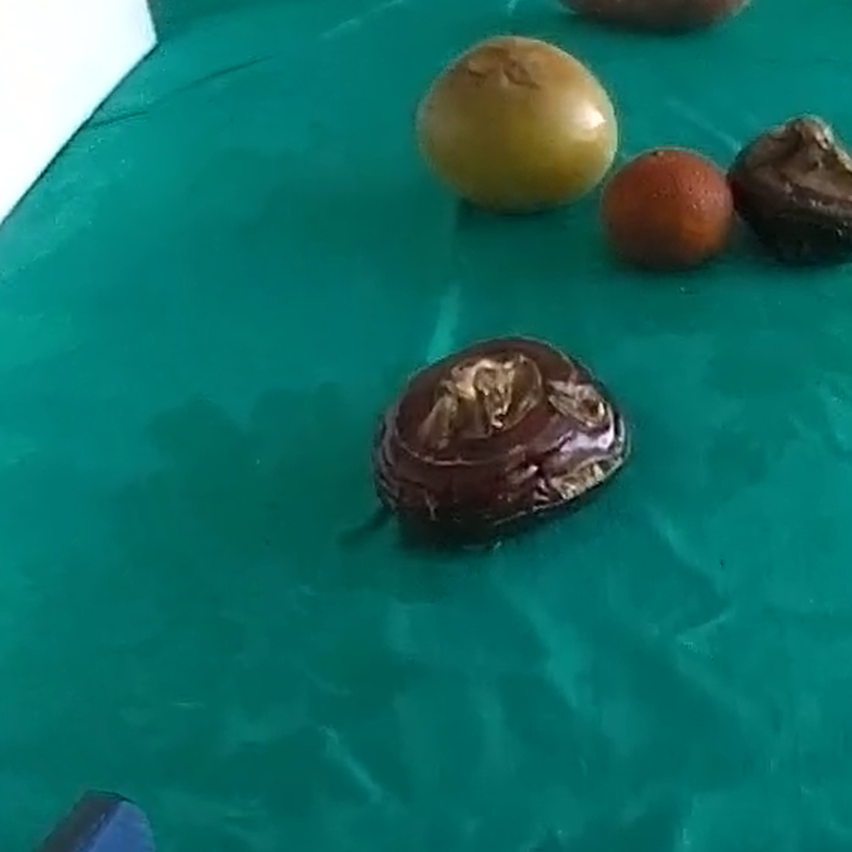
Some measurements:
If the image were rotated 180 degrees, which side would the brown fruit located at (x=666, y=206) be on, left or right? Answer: left
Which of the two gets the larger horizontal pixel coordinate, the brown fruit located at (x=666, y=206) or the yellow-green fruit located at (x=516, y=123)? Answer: the brown fruit
